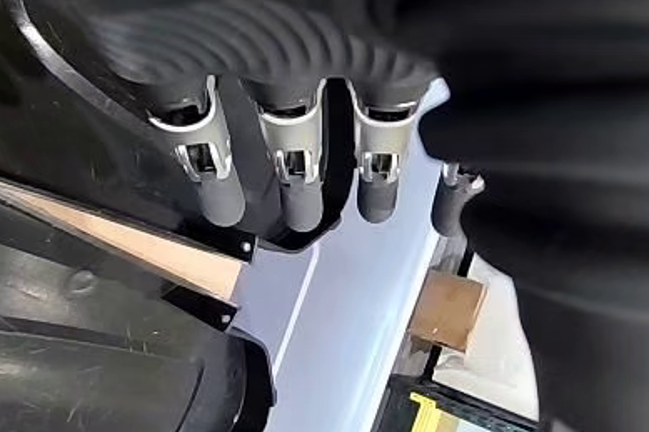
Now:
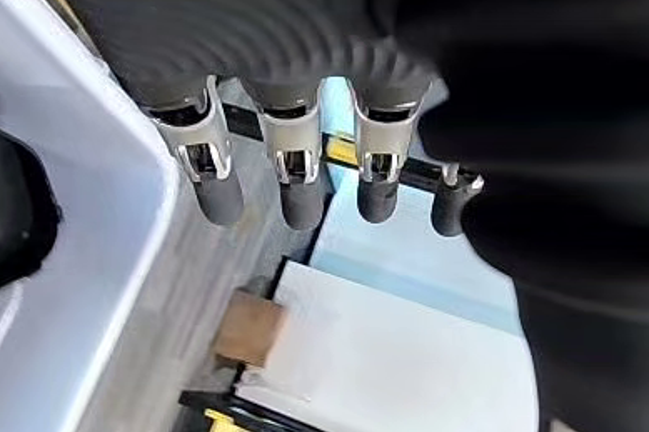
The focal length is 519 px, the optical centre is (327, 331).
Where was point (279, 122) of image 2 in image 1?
on the gripper
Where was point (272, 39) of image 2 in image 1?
on the gripper
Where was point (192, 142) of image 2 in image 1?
on the gripper
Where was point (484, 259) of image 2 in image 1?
on the gripper
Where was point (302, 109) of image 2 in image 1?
on the gripper
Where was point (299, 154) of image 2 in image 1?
on the gripper
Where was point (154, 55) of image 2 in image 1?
on the gripper
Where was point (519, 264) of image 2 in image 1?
on the gripper
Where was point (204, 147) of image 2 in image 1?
on the gripper
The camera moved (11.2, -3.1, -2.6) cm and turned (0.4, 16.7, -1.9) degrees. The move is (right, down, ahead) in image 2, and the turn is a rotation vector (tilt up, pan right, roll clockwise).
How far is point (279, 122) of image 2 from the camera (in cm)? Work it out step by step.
In image 1: it moves with the camera, so can't triangulate
Estimated depth ≈ 15.0 cm
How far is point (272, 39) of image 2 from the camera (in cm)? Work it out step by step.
In image 1: it moves with the camera, so can't triangulate
Estimated depth ≈ 8.2 cm
